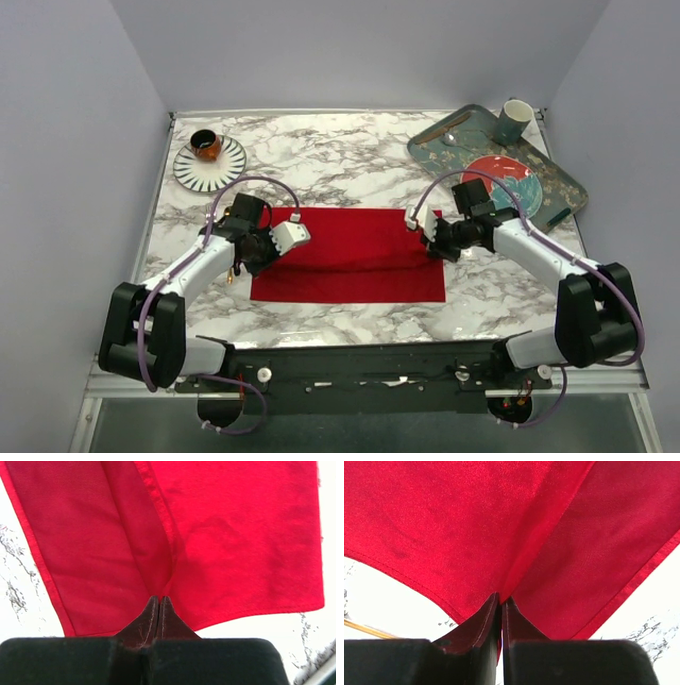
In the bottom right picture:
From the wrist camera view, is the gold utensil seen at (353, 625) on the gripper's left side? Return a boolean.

true

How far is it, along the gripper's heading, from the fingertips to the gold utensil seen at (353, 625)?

10mm in the pointing direction.

